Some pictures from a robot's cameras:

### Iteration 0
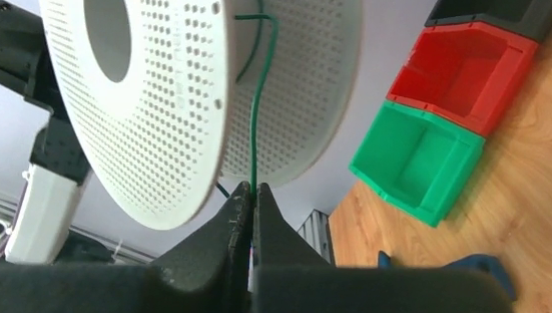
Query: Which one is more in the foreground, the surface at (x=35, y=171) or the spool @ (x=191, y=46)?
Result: The spool @ (x=191, y=46)

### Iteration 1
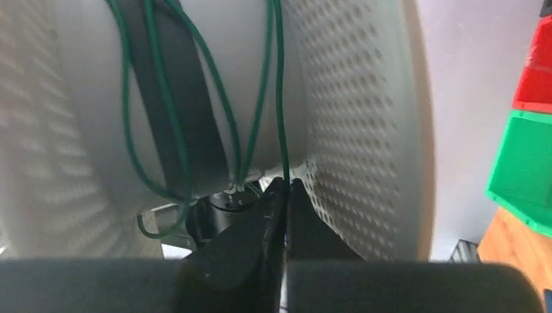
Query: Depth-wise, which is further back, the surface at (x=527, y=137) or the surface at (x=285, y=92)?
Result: The surface at (x=527, y=137)
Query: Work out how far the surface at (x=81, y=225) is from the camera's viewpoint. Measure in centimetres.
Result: 10.4 centimeters
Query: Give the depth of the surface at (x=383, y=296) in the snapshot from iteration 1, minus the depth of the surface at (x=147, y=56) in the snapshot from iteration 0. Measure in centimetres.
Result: -12.9 centimeters
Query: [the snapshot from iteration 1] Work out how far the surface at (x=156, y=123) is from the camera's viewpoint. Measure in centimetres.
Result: 12.2 centimeters
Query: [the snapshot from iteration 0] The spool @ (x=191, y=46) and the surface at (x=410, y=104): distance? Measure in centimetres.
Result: 47.8 centimeters
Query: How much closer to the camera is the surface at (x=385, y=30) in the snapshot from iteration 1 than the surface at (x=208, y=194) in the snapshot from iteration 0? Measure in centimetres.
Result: 8.6 centimeters
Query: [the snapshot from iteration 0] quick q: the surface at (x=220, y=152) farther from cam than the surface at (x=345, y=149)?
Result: No
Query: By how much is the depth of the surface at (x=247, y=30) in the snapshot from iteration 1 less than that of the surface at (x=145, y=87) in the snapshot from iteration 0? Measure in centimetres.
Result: 4.7 centimeters
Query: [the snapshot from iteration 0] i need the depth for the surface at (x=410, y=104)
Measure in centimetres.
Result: 56.7 centimeters
